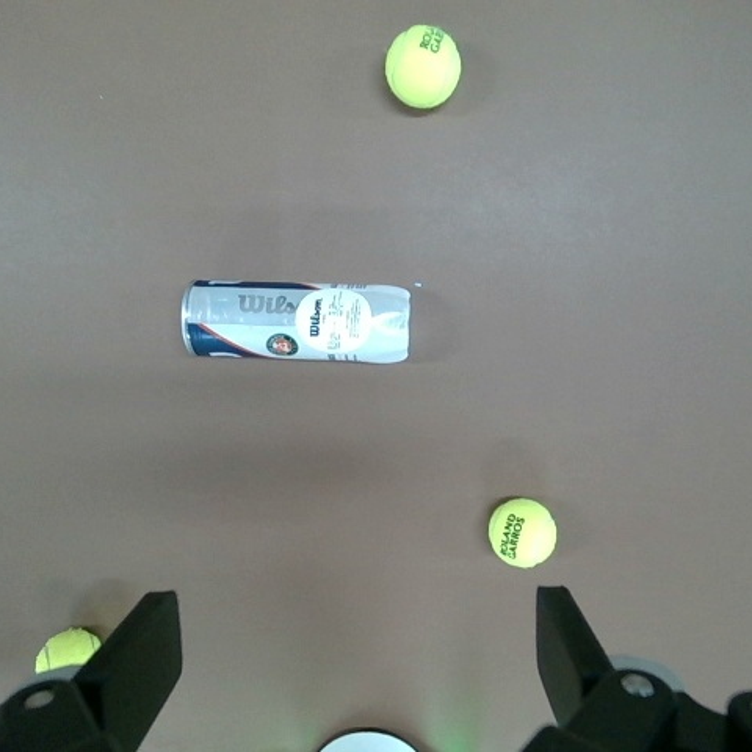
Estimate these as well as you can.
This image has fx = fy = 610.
Before the grasp: does the can fit within a 40mm grip aperture?
no
Can u tell how long the can is
209mm
